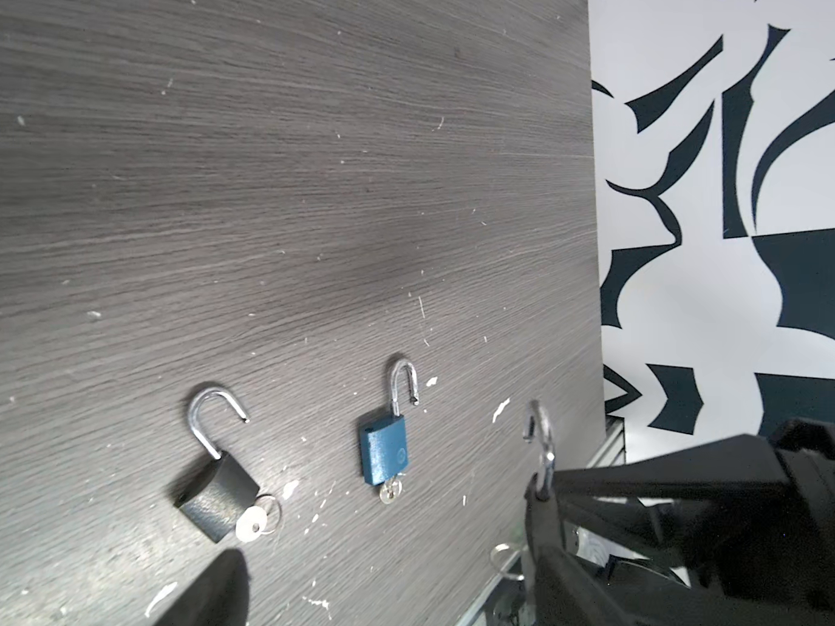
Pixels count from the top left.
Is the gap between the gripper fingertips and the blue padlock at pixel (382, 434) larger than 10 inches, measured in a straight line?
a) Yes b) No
b) No
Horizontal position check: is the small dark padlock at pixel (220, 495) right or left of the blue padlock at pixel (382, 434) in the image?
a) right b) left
b) left
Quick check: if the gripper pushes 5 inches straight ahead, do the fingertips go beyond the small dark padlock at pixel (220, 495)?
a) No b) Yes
b) Yes
